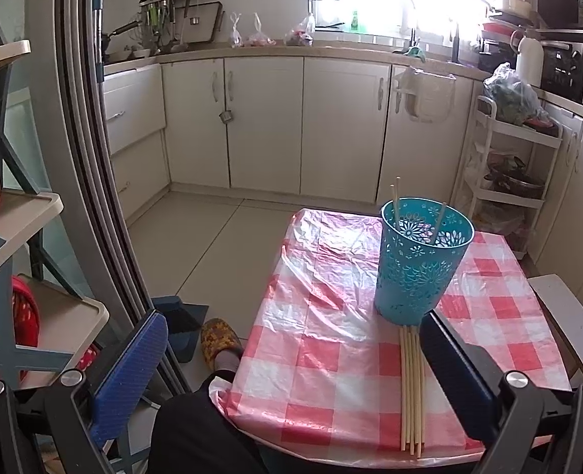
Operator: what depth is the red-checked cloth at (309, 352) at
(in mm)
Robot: Roughly 401mm from the viewpoint.
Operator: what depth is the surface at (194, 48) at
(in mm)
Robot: The surface at (194, 48) sits about 1535mm away.
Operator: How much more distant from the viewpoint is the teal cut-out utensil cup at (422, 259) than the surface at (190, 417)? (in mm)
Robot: Looks like 59mm.
